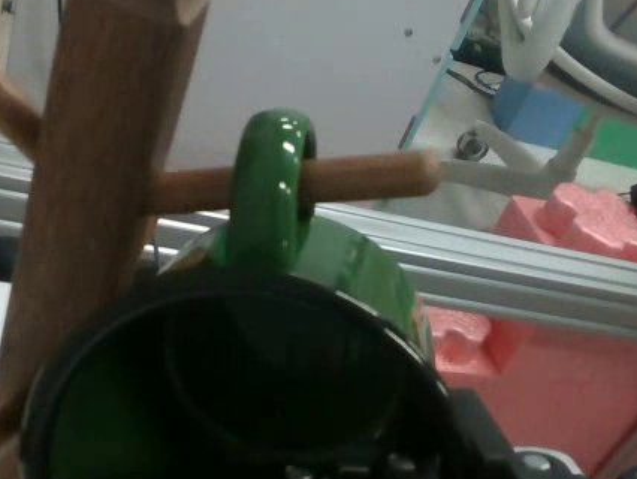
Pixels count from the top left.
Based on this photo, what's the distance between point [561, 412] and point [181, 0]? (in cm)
Estimated: 107.2 centimetres.
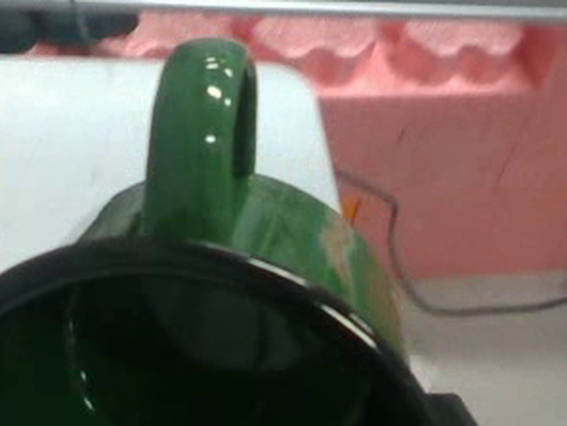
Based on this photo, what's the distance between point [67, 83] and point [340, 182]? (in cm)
Estimated: 53.5 centimetres.
